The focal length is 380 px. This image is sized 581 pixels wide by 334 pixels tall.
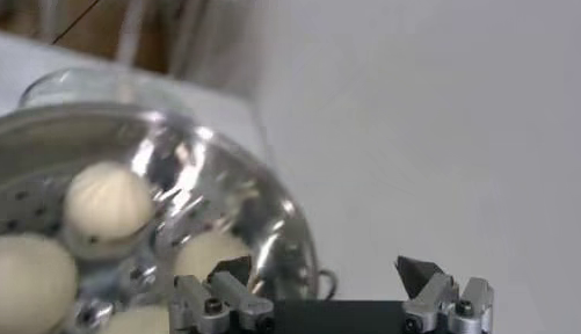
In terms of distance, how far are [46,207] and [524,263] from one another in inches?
17.00

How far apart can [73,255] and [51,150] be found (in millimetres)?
103

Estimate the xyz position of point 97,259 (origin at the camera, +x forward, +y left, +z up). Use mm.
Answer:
(342, 170, -82)

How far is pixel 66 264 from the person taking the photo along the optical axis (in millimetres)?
293

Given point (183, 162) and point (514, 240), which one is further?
point (183, 162)

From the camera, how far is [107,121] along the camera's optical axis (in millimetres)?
385

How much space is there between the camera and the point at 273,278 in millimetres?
345

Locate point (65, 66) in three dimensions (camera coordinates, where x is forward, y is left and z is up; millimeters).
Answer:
(725, 418, 186)

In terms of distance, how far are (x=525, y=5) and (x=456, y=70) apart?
89 mm

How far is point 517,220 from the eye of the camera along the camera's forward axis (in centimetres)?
33.3

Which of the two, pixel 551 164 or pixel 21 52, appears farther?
pixel 21 52

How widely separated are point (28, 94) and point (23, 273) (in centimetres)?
47.4

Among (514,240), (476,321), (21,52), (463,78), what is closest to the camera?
(476,321)

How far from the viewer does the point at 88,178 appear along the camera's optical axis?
0.351 meters

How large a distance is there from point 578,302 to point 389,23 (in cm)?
41.8

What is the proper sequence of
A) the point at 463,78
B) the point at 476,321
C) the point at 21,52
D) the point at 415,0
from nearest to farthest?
the point at 476,321, the point at 463,78, the point at 415,0, the point at 21,52

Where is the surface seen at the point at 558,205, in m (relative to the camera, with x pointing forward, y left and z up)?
(0.305, -0.225, -0.033)

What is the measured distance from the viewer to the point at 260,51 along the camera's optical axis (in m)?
0.988

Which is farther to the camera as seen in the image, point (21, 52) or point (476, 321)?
point (21, 52)

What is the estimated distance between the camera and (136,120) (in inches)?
15.69

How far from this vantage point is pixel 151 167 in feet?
1.380

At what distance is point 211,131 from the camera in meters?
0.413

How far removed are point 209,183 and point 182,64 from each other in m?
1.263
